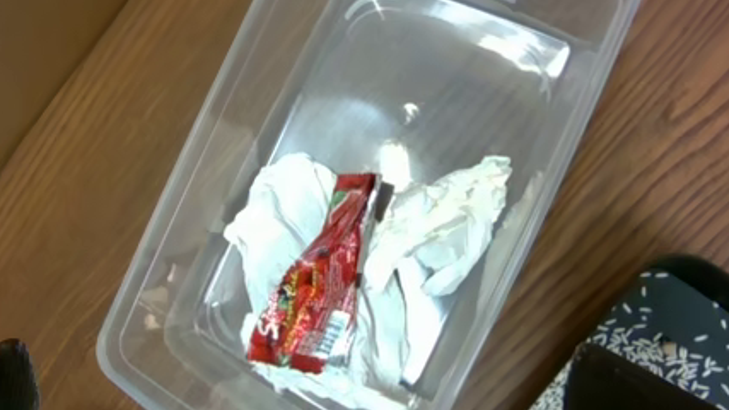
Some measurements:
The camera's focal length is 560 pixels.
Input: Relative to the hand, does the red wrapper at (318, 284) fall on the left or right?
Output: right
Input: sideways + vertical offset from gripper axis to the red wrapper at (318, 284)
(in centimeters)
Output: 1 centimeter to the right, 14 centimeters down
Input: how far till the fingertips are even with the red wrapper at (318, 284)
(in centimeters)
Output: 21 centimeters
